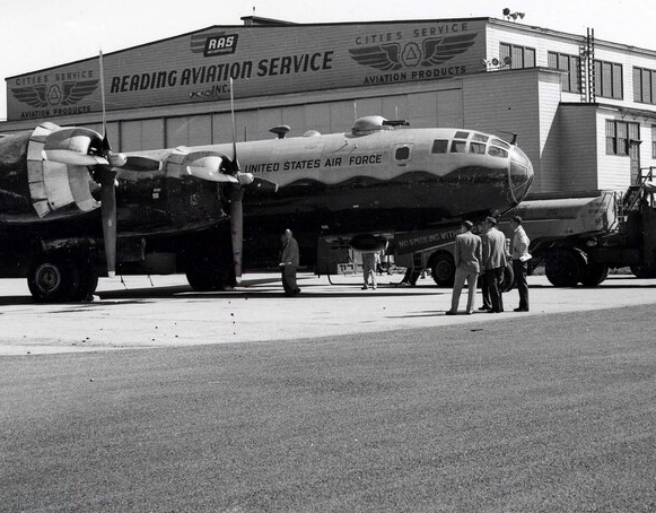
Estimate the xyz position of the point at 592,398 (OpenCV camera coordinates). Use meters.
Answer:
(2.40, 1.28, 9.80)

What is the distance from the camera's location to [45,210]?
23802mm

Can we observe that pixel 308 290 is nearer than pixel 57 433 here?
No

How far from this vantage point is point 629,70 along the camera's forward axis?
56.5 meters

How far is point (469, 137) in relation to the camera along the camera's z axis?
26.5 meters

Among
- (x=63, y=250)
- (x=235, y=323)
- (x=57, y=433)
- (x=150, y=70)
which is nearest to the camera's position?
(x=57, y=433)

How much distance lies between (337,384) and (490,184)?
51.7 feet

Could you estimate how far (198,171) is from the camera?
26.6 m

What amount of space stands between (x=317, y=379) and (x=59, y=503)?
16.8ft

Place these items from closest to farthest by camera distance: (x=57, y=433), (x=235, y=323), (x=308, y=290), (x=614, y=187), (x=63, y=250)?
(x=57, y=433) → (x=235, y=323) → (x=63, y=250) → (x=308, y=290) → (x=614, y=187)

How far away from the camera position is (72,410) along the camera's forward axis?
9.65 meters

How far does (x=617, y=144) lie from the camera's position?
162 feet

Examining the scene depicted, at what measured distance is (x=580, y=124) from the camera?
47935mm

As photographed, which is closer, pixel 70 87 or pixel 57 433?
pixel 57 433

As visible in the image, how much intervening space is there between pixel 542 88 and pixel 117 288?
21959 mm

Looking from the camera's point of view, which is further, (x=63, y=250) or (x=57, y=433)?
(x=63, y=250)

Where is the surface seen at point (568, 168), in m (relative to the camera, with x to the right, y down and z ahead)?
(10.85, -3.94, 48.04)

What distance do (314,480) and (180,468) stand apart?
98 cm

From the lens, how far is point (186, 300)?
27443mm

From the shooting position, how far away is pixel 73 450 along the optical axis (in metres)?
7.93

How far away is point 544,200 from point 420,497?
31670 millimetres

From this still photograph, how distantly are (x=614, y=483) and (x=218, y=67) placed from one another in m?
53.7

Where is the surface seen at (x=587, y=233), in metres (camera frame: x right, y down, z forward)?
(8.63, -0.77, 35.49)
